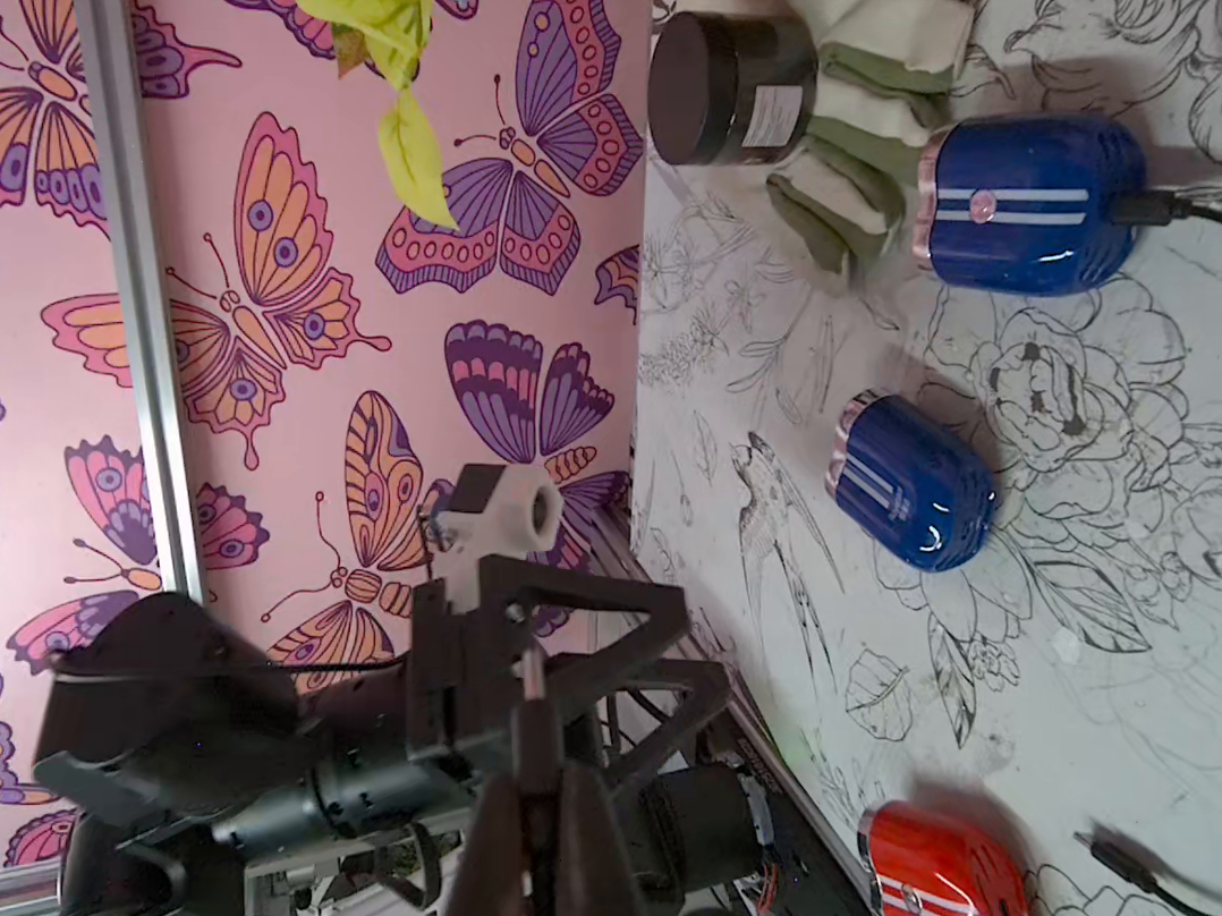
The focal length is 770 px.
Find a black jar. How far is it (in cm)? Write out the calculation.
Location: (733, 64)
Edges: (648, 88), (814, 88)
Size in pixels = 814 - 648 = 166 px
Actual size ≈ 8.2 cm
Distance = focal length × actual size / size in pixels = 770 × 8.2 / 166 = 38.0 cm
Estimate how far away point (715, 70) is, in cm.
35.8
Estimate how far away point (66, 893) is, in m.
0.296
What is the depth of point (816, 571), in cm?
42.0
